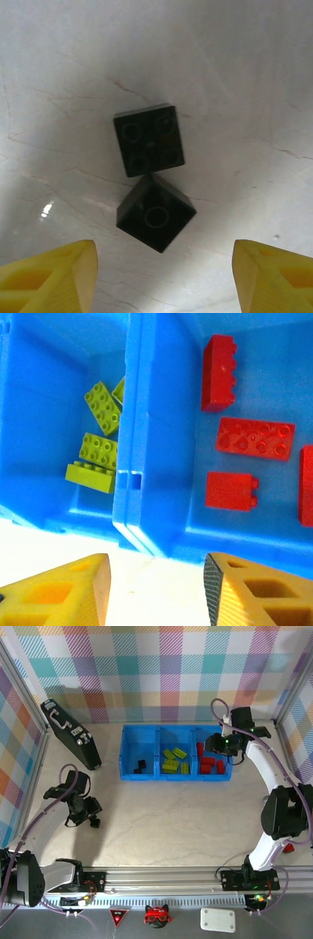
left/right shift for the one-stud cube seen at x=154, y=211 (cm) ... 0.5 to the left
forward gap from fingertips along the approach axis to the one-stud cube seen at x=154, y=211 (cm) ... 4.2
